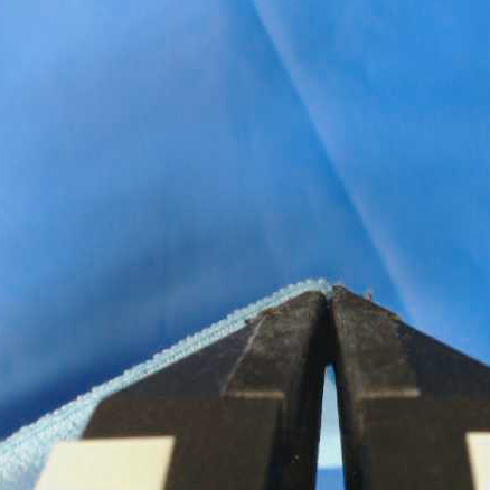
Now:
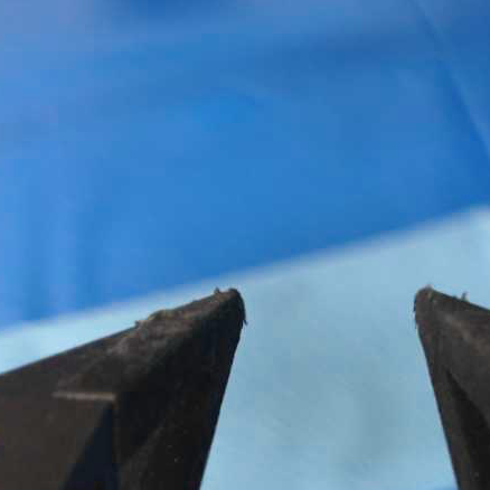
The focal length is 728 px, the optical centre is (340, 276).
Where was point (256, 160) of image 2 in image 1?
out of view
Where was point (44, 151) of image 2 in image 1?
out of view
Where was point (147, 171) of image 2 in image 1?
out of view
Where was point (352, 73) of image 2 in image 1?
out of view
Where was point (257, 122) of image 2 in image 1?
out of view
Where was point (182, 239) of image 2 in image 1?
out of view
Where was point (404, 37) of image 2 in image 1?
out of view
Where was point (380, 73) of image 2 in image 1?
out of view
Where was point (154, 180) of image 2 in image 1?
out of view
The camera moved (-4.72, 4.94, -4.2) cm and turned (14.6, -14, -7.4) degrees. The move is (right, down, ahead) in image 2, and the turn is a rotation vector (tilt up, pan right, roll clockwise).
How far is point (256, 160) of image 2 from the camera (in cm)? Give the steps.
In image 1: out of view, so can't triangulate
Depth ~ 47.3 cm
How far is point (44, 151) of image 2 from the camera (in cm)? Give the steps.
In image 1: out of view, so can't triangulate
Depth ~ 49.5 cm
